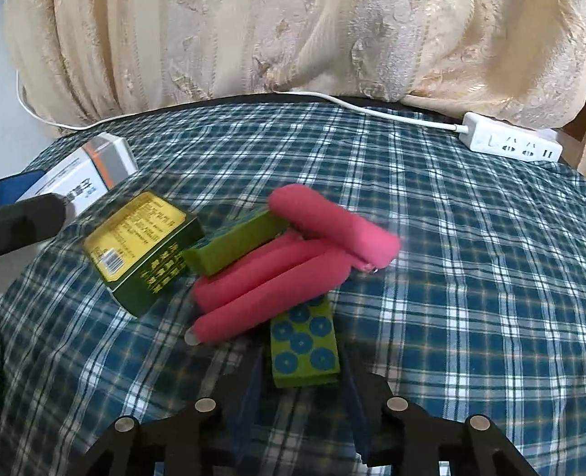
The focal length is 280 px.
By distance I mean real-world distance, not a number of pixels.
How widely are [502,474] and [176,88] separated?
604mm

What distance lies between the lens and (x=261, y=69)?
0.39 meters

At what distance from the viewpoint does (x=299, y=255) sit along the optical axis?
5.17 inches

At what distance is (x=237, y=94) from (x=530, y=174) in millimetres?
464

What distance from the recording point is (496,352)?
11.2 centimetres

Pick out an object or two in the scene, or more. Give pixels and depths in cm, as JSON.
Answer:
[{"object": "plaid tablecloth", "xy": [483, 278], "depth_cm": 14.8}, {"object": "yellow-green box", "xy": [143, 250], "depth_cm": 13.7}, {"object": "white power strip", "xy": [513, 144], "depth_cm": 26.7}]

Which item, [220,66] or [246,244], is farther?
[220,66]

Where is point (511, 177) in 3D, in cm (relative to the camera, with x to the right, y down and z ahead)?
(24.7, -8.2, 24.5)

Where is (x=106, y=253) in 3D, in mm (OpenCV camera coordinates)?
(-109, 5, 138)

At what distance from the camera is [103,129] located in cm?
46.4

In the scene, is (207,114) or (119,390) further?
(207,114)

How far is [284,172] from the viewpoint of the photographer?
0.24 meters

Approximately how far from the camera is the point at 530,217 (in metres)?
0.19

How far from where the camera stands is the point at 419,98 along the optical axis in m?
0.33

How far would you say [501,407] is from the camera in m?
0.09

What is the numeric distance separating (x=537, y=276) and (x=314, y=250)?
16.8 centimetres

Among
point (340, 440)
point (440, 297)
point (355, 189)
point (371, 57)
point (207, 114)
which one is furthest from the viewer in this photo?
point (207, 114)

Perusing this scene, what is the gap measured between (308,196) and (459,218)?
127 millimetres
